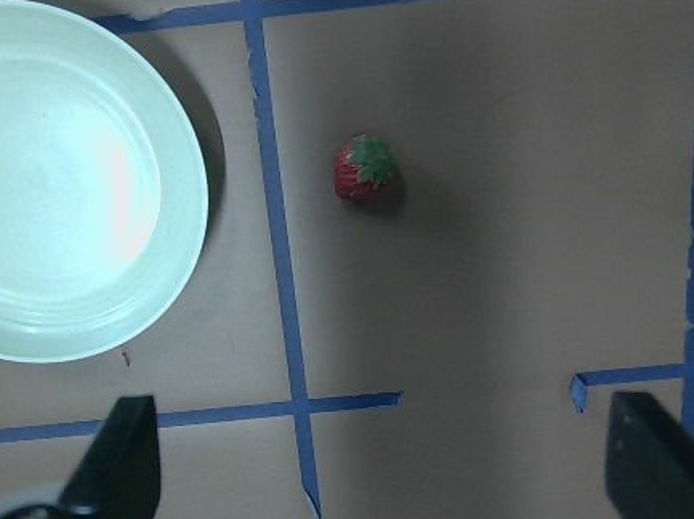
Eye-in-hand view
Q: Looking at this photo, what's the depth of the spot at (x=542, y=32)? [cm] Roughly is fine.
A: 39
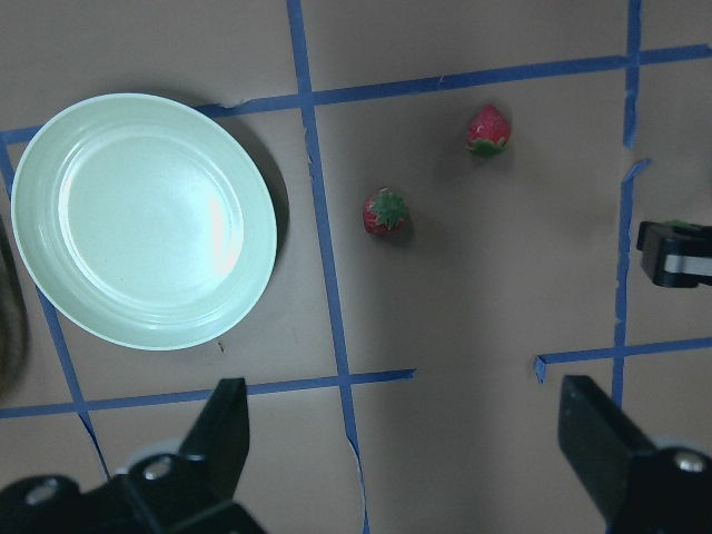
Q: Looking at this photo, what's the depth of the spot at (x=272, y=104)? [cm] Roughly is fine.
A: 38
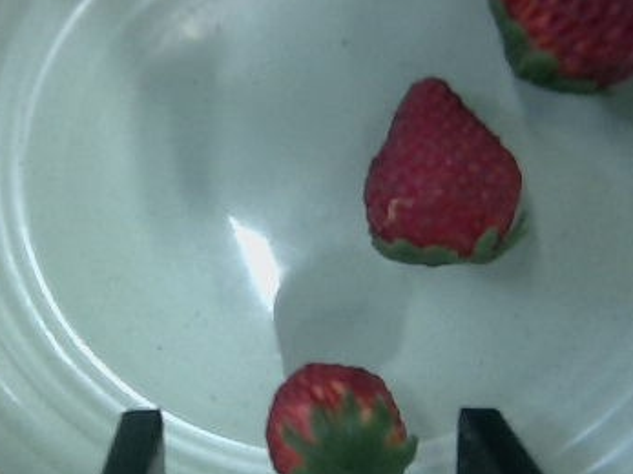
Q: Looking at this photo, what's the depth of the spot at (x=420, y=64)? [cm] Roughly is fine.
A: 17
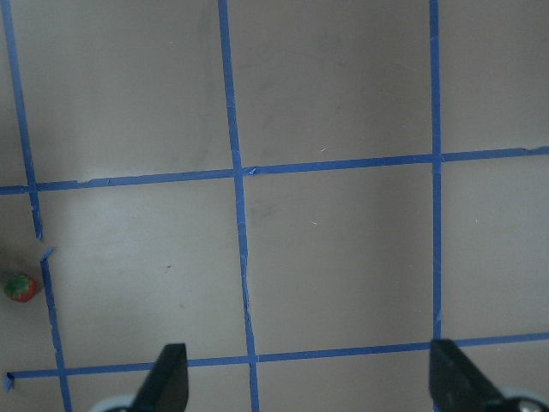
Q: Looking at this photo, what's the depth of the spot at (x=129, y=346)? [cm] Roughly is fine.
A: 50
